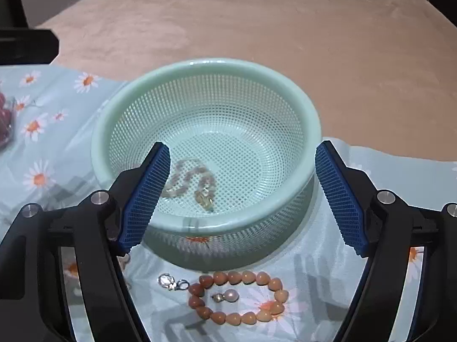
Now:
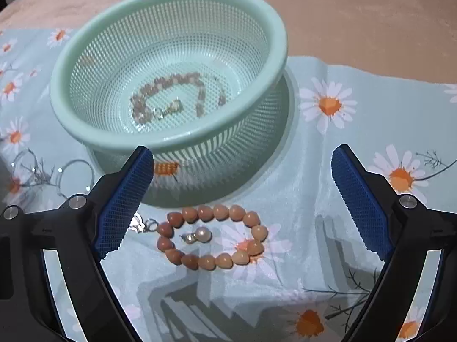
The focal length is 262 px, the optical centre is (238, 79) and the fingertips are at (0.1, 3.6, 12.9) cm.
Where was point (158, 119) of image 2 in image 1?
[192, 191]
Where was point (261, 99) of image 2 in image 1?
[300, 193]
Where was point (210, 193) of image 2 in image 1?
[239, 260]
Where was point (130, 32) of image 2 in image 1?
[169, 97]
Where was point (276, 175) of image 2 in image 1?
[299, 247]
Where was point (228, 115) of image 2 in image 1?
[267, 209]
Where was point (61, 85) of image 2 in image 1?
[102, 146]
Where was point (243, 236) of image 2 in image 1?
[266, 298]
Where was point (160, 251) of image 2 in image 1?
[190, 307]
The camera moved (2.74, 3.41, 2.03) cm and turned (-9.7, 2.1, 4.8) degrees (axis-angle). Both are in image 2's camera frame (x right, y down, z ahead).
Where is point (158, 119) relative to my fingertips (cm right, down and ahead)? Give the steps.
Match in image 1: (192, 191)
Lens distortion: large, but it has little effect on this depth
With the camera's turn undone = (192, 191) rotated by (9.7, -2.1, -4.8) degrees = (192, 146)
Shift in x = 192 − 158 = 34 px
Pixels from centre = 192 − 238 = -46 px
Depth = (focal length × move right − pixels from centre × move ahead) / shift = (262 × 2.74 − (-46) × 2.03) / 34 = (717.88 − (-93.38)) / 34 = 811.26 / 34 = 23.9 cm
Right of the camera ≈ -7.7 cm
Down from the camera ≈ 3.8 cm
From the fingertips = (right, down, depth) − fingertips = (-7.7, 3.8, 23.9) − (0.1, 3.6, 12.9) = (-7.8, 0.2, 11.0) cm
Between the fingers? no
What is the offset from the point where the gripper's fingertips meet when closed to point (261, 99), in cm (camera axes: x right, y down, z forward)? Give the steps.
Match in image 1: (300, 193)
Lens distortion: too large to triangulate
Estimated depth ≈ 16.0 cm
Right of the camera = (x − centre x) × depth / focal length = (261 − 238) × 16.0 / 262 = 1.4 cm
Down from the camera = (y − centre y) × depth / focal length = (99 − 79) × 16.0 / 262 = 1.2 cm
From the fingertips = (right, down, depth) − fingertips = (1.4, 1.2, 16.0) − (0.1, 3.6, 12.9) = (1.3, -2.4, 3.1) cm
Between the fingers? no
